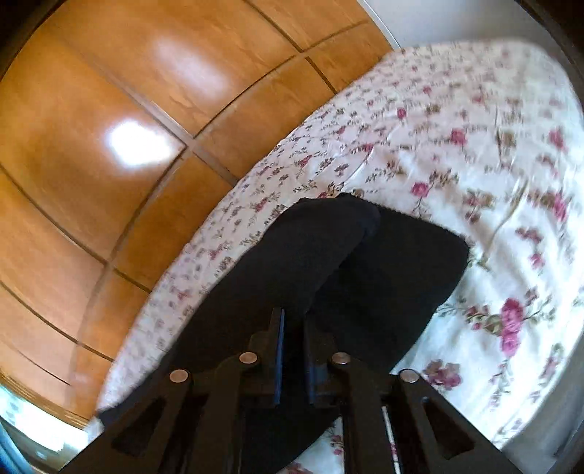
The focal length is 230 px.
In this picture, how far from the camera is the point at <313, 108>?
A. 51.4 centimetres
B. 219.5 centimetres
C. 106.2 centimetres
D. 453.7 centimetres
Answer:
A.
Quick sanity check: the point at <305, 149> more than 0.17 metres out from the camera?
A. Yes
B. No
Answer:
A.
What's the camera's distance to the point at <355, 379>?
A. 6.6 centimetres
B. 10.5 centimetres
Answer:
A.
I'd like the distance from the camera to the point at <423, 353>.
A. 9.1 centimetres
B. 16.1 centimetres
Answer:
A.
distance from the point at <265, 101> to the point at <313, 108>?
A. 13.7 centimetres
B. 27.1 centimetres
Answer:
A.
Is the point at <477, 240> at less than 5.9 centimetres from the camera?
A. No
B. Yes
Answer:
A.
